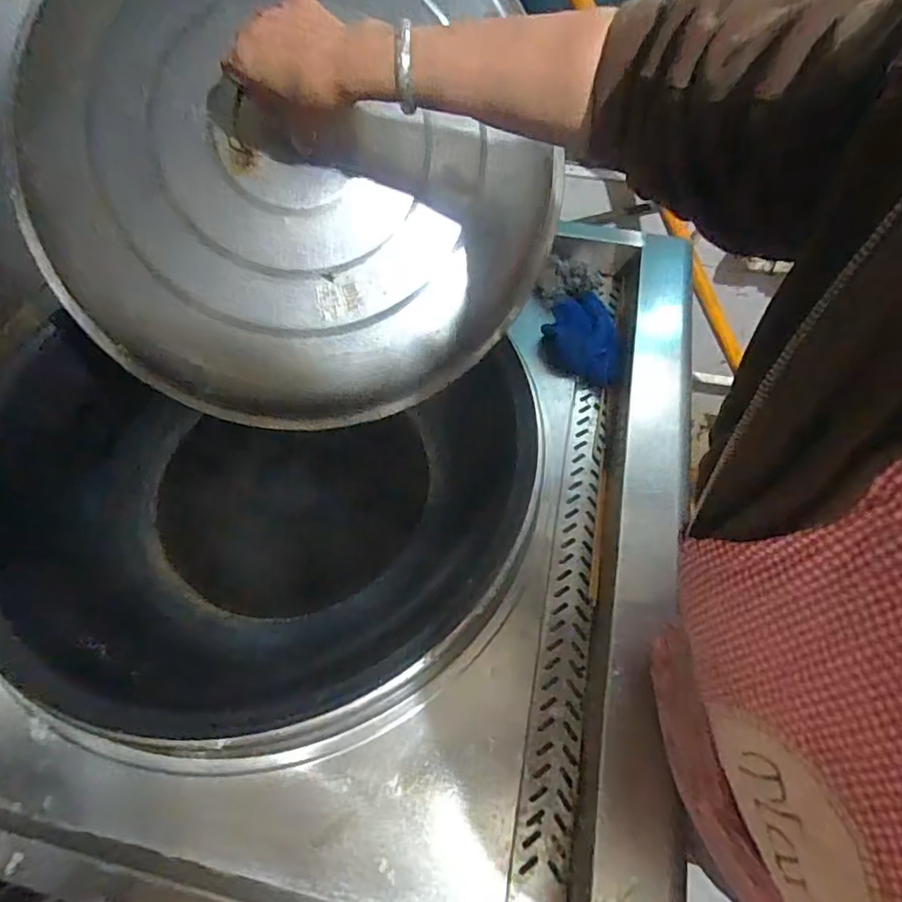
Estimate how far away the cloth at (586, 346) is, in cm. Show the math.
Edges: (591, 292), (591, 387)
True span: about 13.8 cm
Span in the image = 387 - 292 = 95 px
Focal length: about 560 px
Depth = focal length * true span / span in the image = 560 * 13.8 / 95 = 81.3 cm
